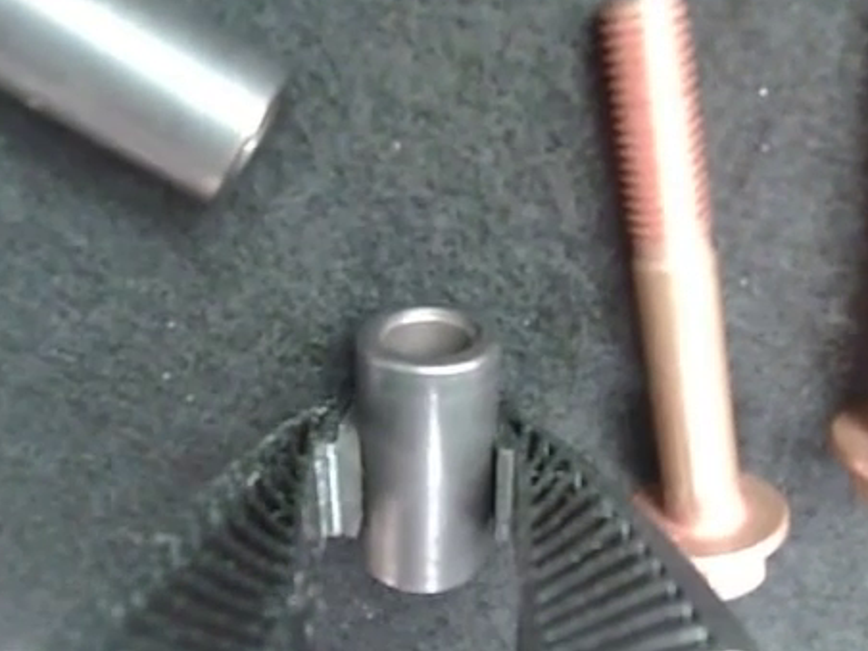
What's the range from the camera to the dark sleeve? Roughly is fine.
11 centimetres
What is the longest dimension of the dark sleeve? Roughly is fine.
4 centimetres
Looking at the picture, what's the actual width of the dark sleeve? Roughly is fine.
2 centimetres
